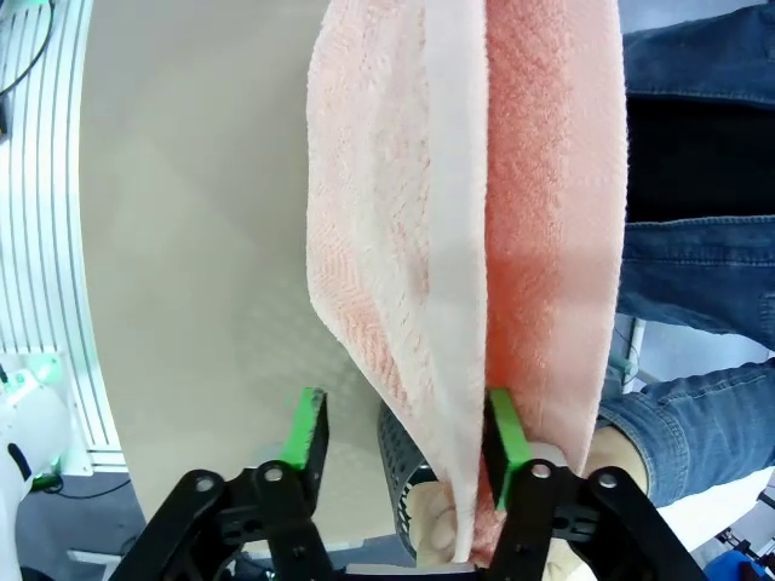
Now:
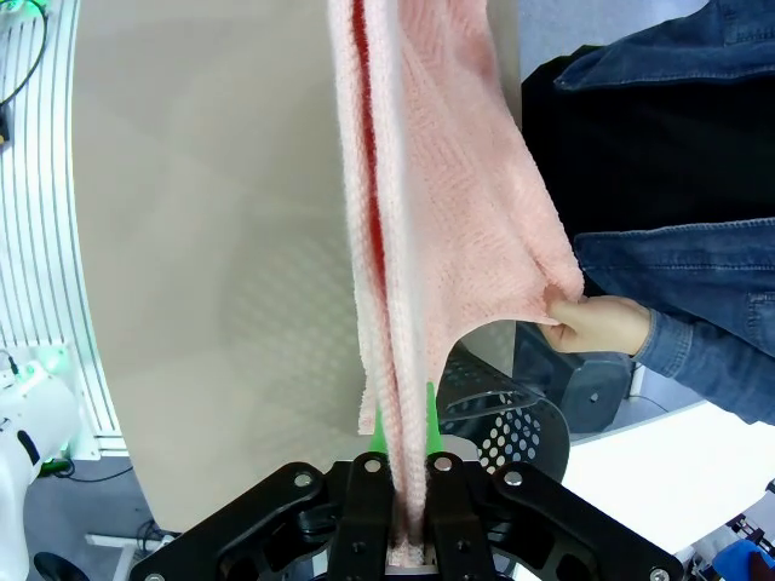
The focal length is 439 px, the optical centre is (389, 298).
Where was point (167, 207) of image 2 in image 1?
[181, 208]
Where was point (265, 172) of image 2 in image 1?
[288, 175]
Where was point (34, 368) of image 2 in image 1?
[24, 377]
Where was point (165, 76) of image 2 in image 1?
[184, 70]
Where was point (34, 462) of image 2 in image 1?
[25, 478]
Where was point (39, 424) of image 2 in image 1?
[29, 436]
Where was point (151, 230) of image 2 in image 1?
[163, 232]
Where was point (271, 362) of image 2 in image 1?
[286, 374]
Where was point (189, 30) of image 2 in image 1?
[212, 23]
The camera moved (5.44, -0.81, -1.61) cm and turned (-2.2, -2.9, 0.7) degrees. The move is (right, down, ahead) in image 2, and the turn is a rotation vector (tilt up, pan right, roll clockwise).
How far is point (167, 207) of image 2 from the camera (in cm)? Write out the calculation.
Same point in image 1: (181, 208)
Lens distortion: too large to triangulate
Depth ~ 48.4 cm
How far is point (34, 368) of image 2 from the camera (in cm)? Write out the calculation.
Same point in image 1: (24, 377)
Lens distortion: too large to triangulate
Depth ~ 59.4 cm
